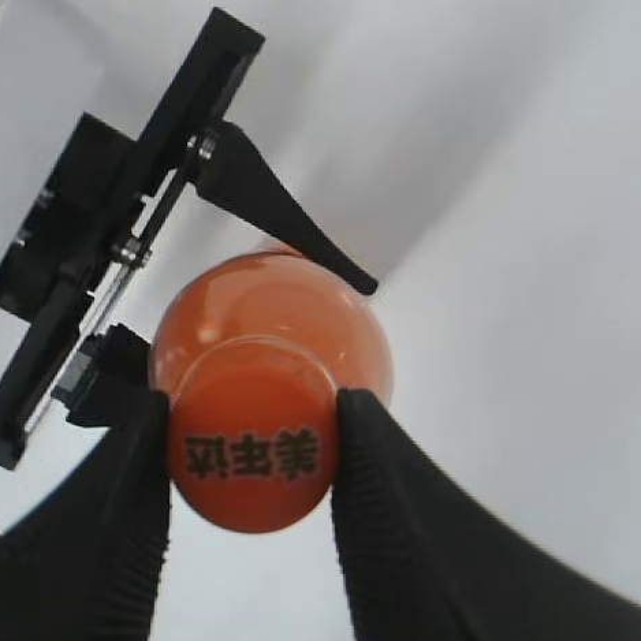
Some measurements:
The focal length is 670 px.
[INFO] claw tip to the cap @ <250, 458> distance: 0.010 metres
